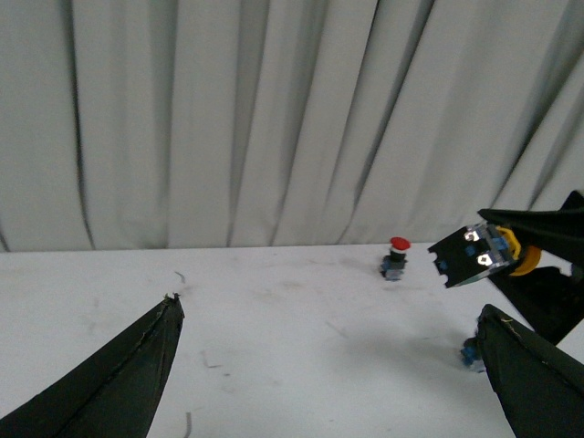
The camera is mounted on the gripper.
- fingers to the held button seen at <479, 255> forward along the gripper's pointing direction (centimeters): 11.6
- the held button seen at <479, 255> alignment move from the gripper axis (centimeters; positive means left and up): [-11.2, -6.5]
